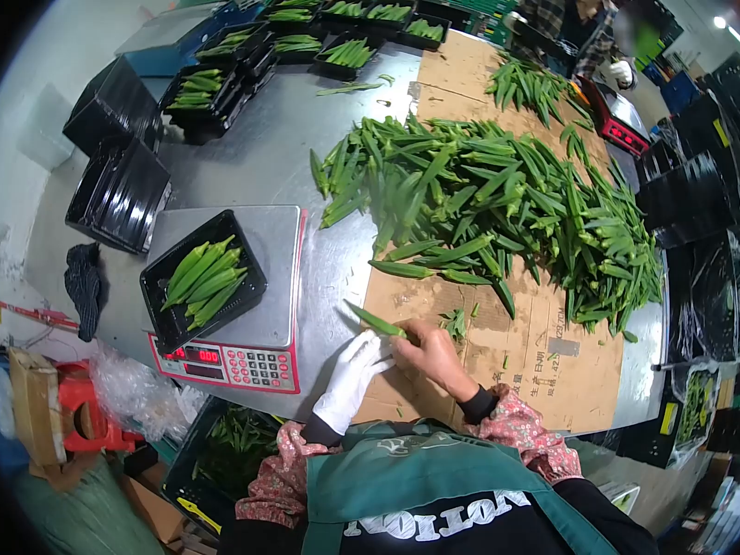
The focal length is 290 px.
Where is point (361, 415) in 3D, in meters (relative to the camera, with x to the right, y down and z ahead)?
(-0.018, 0.244, 0.462)

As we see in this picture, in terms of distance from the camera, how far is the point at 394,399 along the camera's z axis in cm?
47.1

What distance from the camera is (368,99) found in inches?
23.46

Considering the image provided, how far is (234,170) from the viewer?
548 millimetres

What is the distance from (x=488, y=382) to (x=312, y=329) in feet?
1.126

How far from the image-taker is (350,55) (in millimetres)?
589

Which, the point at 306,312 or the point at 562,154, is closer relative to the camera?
the point at 306,312

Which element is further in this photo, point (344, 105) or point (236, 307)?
point (344, 105)

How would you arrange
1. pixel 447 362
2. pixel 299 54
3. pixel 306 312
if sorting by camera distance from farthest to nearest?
1. pixel 299 54
2. pixel 306 312
3. pixel 447 362

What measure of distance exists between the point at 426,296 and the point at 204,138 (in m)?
0.654

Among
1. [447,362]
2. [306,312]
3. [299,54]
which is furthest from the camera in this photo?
[299,54]

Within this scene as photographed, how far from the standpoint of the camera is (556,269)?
1.778 ft

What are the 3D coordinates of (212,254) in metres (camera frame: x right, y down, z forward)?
(-0.233, -0.034, 0.373)

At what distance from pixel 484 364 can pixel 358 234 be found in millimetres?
345

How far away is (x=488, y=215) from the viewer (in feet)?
1.623

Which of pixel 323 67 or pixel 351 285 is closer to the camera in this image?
pixel 351 285

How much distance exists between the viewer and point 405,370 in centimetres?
48.4

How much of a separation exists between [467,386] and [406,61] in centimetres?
81.5

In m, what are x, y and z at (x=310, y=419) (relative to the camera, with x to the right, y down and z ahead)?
(-0.088, 0.202, 0.365)

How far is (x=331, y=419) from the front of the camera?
0.357 meters

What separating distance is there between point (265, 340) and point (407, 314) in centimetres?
25.1

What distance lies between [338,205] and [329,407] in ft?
1.169

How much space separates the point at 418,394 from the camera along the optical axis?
1.600 feet
